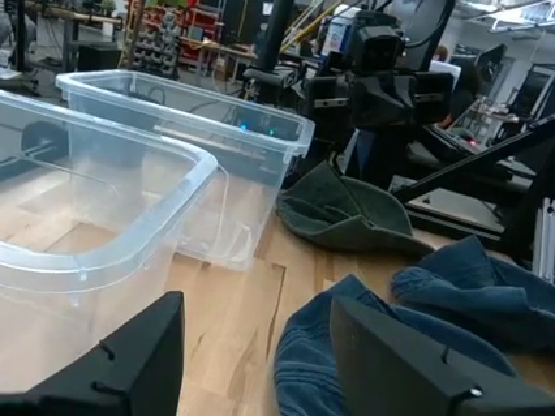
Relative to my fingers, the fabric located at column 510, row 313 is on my right.
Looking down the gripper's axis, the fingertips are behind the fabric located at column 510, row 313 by 0.252 meters.
